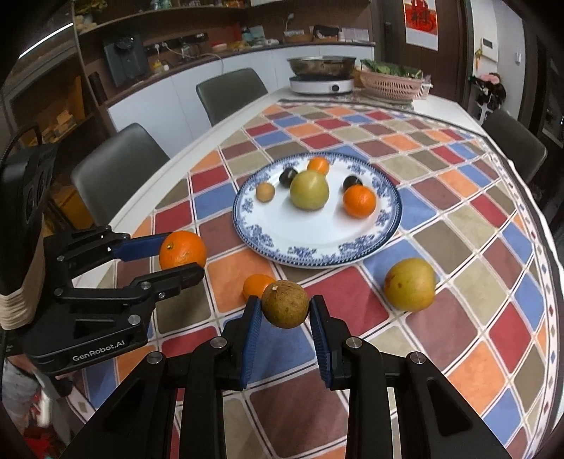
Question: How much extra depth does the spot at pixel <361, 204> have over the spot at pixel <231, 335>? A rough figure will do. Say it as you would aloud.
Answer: six inches

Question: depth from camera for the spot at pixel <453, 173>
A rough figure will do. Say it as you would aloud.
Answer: twelve inches

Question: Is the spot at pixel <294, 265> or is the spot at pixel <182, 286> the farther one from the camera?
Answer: the spot at pixel <294, 265>

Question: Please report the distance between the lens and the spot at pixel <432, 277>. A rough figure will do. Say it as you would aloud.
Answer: six inches

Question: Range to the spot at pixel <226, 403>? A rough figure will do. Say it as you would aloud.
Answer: six inches

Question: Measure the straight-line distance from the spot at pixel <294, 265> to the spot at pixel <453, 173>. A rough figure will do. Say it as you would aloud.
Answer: thirteen inches

